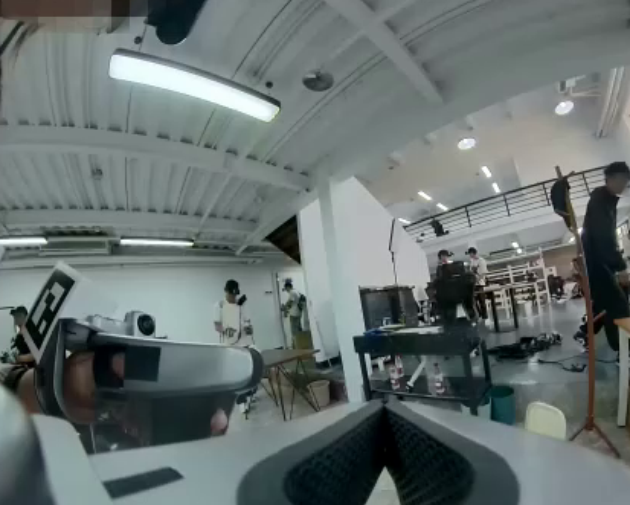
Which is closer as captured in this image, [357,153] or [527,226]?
[357,153]

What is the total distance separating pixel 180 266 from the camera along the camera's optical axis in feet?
16.233

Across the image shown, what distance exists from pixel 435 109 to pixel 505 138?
5.461m

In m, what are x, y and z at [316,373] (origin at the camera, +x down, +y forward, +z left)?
(1.562, 2.802, 0.043)

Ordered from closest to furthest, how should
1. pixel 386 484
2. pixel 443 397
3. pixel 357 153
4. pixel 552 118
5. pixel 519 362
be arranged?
1. pixel 386 484
2. pixel 443 397
3. pixel 519 362
4. pixel 357 153
5. pixel 552 118

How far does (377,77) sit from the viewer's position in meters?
1.725

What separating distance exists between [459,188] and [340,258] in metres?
6.059

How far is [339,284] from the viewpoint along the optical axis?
2.549 m

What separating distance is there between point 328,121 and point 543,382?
3.042 m

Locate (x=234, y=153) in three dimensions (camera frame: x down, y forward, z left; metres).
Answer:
(-1.130, 2.674, 0.951)

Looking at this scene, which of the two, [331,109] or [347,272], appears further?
[347,272]

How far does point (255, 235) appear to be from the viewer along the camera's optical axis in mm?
4480

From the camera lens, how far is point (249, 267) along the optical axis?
5.706 meters

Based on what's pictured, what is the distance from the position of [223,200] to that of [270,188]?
0.757 metres

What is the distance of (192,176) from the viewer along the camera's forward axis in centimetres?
297.3

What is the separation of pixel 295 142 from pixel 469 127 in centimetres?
556.7

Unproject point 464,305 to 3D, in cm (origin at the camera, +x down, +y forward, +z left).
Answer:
(59.5, 223.8, -171.9)

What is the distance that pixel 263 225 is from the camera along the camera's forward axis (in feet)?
13.511

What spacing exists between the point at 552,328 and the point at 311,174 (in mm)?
4125

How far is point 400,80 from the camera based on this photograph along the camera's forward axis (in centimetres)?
172.4

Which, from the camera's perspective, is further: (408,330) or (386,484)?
(408,330)

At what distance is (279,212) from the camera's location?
368.7cm

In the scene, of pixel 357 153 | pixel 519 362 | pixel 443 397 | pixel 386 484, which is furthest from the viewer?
pixel 357 153
